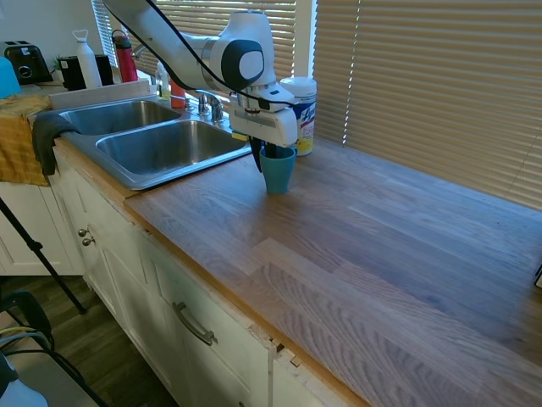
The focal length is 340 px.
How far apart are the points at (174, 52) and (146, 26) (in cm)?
7.5
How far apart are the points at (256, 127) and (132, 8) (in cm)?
35.4
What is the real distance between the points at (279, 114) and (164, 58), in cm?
23.4
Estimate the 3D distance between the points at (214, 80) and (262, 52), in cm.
10.5
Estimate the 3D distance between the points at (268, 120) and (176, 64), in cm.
20.9
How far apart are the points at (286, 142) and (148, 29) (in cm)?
31.4
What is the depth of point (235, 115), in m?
0.790
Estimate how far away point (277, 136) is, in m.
0.705
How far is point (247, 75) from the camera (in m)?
0.593
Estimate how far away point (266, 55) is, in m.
0.643
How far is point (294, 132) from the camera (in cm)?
69.1
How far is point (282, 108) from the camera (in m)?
0.662
